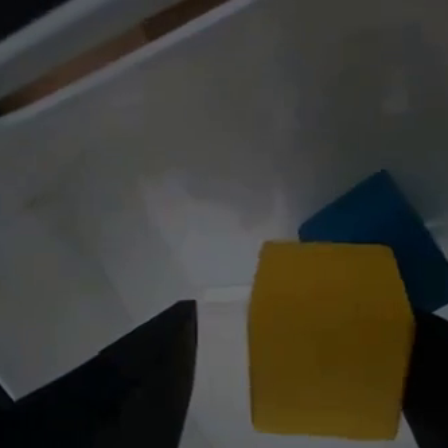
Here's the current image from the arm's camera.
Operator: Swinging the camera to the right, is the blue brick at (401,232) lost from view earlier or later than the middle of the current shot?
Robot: later
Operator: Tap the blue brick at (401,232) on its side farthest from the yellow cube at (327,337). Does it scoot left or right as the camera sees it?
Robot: left
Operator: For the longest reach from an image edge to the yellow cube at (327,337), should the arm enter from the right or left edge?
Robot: left
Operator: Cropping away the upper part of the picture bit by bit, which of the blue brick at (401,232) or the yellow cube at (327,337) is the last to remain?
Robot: the yellow cube
